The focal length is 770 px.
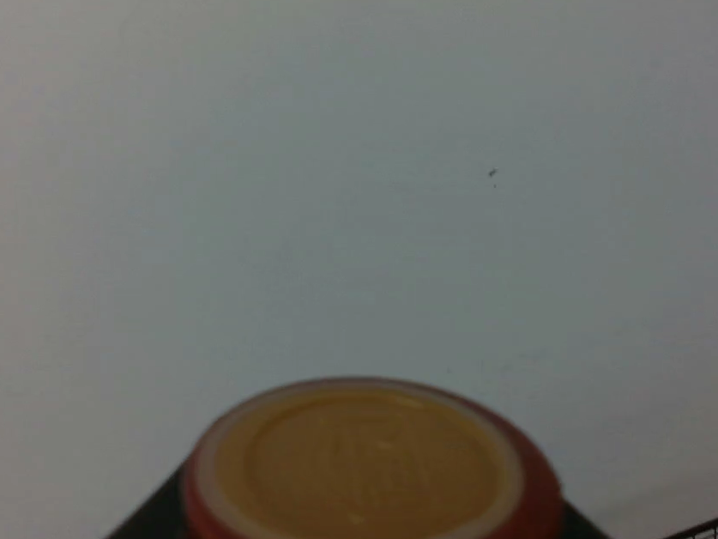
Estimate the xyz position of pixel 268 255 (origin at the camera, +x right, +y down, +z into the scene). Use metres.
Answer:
(-0.044, -0.007, 0.376)

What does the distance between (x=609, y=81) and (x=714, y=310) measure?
18.4 cm

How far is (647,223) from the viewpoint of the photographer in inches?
18.33

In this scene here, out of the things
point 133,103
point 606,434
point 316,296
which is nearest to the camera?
point 133,103

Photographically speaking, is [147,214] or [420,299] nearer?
[147,214]

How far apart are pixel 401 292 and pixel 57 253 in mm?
172

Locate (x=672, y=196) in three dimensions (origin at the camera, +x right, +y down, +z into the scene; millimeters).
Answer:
(185, -43, 466)

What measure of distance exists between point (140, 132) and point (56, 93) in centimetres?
3.7

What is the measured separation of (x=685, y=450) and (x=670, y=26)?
0.971 feet

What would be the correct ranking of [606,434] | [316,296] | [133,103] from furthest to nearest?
[606,434], [316,296], [133,103]

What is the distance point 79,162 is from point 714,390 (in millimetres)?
443

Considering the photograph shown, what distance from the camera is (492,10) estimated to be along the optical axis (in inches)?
15.12

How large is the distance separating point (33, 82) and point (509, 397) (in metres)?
0.312

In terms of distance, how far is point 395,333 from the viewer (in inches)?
16.50

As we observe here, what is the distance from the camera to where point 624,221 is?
45.8cm

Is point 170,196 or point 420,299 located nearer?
point 170,196

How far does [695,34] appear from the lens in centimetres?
43.5

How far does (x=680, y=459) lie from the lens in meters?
0.556

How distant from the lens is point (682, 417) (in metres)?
0.540

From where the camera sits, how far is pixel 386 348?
0.420 meters

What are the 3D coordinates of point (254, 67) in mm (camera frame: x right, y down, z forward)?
(-47, -91, 348)

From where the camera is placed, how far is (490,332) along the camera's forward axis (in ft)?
1.462
